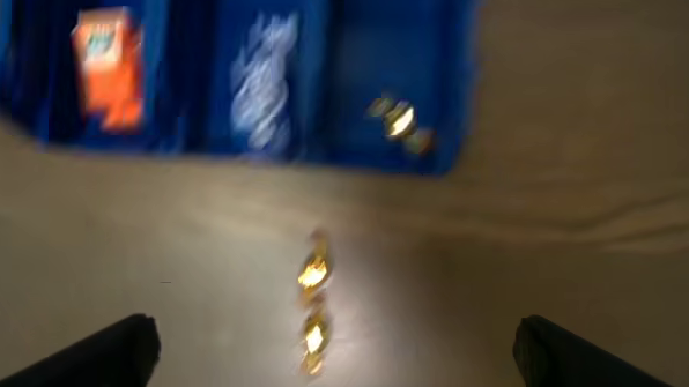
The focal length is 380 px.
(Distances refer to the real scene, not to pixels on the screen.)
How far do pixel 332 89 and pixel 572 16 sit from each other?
0.713 ft

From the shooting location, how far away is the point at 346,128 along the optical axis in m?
0.31

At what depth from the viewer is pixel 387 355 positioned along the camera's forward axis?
0.30 meters

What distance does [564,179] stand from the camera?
1.038ft

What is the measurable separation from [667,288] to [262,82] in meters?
0.36

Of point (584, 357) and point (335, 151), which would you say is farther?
point (335, 151)

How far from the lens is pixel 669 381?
304mm

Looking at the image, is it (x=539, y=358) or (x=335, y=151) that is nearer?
(x=539, y=358)

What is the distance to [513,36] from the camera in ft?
1.07

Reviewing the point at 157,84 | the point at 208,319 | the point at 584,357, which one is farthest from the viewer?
the point at 208,319

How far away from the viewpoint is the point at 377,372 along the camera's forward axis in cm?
30.3

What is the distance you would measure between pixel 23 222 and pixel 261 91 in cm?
23.1

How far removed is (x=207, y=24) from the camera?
0.31 meters

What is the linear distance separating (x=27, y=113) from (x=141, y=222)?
0.354 ft

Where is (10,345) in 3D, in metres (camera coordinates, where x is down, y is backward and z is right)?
(0.124, -0.302, -0.270)

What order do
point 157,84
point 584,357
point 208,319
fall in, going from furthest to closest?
point 208,319 → point 157,84 → point 584,357

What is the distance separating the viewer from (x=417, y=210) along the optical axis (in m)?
0.31

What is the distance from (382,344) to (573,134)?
0.780 ft

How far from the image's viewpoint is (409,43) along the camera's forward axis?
318mm

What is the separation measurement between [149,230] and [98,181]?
0.06 meters

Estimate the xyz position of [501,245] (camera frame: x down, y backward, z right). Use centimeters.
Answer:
(4.3, -31.2, 12.9)

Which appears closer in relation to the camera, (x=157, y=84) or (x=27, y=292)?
(x=157, y=84)

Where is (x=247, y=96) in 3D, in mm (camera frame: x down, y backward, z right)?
(-70, -272, -69)
